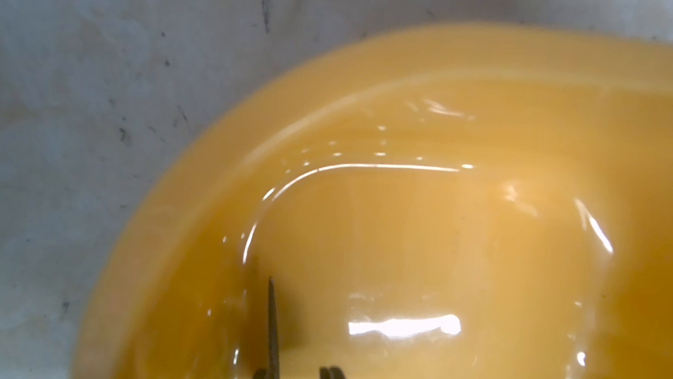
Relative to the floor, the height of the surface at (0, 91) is 0.0 cm.
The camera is 10.3 cm above the floor.
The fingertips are 1.8 cm off the floor.
